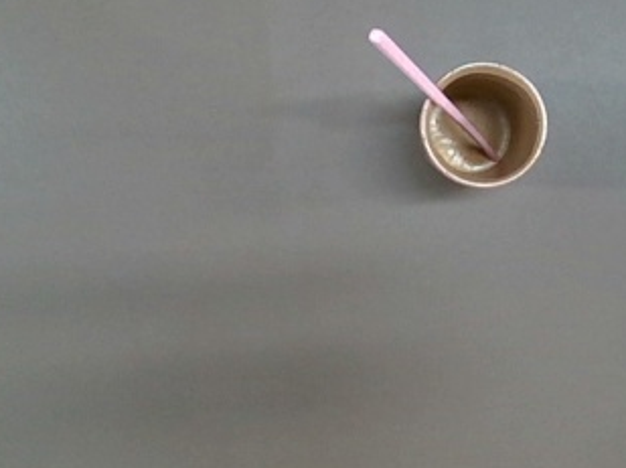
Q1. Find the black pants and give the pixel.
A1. Not visible

Q2. Estimate how far from the lens pixel (424,49) is. Measure in cm.
A2. Around 61.1 cm

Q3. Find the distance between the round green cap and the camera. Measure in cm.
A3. Round green cap not found

Q4. camera to the chopstick distance pls
Measure in cm.
A4. Around 47.7 cm

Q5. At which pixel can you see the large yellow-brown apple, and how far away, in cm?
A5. Not found

Q6. Estimate how far from the lens pixel (596,392) is. Measure in cm.
A6. Around 62.1 cm

